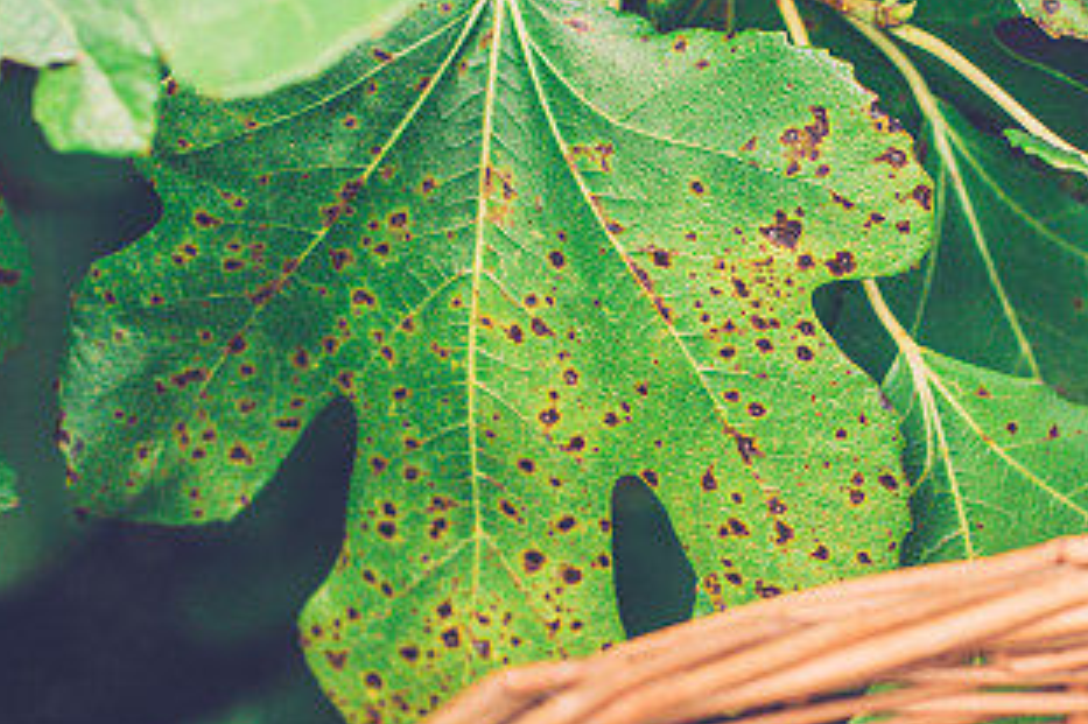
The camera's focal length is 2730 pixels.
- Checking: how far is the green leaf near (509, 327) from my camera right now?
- About 51.9 centimetres.
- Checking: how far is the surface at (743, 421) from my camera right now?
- About 51.8 centimetres.
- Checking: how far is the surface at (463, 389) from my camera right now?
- About 51.8 centimetres.
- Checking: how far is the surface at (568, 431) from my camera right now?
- About 52.2 centimetres.
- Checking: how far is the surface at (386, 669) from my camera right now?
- About 52.1 centimetres.
